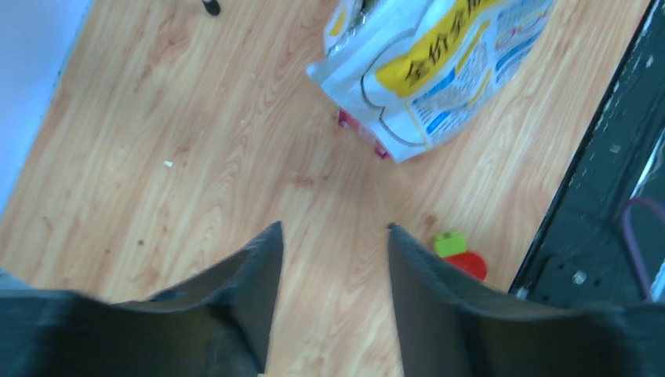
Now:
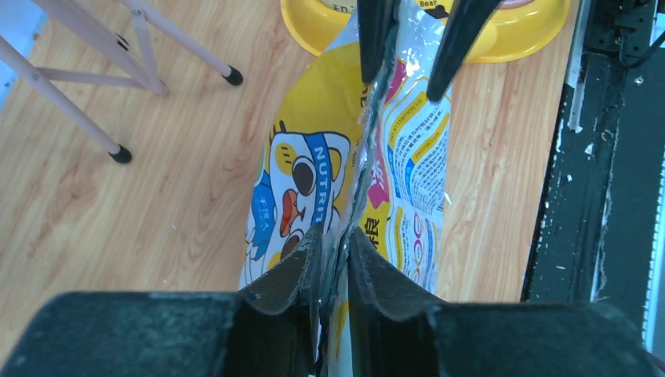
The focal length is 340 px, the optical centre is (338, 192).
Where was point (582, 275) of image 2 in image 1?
[635, 159]
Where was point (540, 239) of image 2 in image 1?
[600, 121]
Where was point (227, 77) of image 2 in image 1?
out of view
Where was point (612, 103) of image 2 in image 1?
out of view
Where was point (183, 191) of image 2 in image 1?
[263, 44]
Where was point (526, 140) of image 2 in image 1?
[610, 19]
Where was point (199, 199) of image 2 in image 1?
[277, 52]
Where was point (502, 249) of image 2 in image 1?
[557, 126]
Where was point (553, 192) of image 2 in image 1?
[626, 76]
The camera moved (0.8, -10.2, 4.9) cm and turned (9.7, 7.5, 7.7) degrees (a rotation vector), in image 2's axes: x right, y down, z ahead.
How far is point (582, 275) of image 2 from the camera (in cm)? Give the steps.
Match in image 1: (635, 159)
Lens distortion: small
Corrected for the turn = (635, 159) rotated by (-9.7, -7.5, -7.7) degrees = (559, 184)
Shift in y = 184 - 275 = -91 px
Pixels from centre = 184 - 192 = -8 px
Depth = (focal length * move down - pixels from centre * move ahead) / shift = (340 * (-10.2) - (-8) * 4.9) / (-91) = (-3468 - (-39.2)) / (-91) = -3428.8 / (-91) = 37.7 cm
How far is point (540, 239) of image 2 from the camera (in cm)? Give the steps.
Match in image 1: (600, 121)
Lens distortion: small
Corrected for the turn = (600, 121) rotated by (-9.7, -7.5, -7.7) degrees = (523, 155)
Shift in y = 155 - 239 = -84 px
Pixels from centre = 155 - 192 = -37 px
Depth = (focal length * move down - pixels from centre * move ahead) / shift = (340 * (-10.2) - (-37) * 4.9) / (-84) = (-3468 - (-181.3)) / (-84) = -3286.7 / (-84) = 39.1 cm
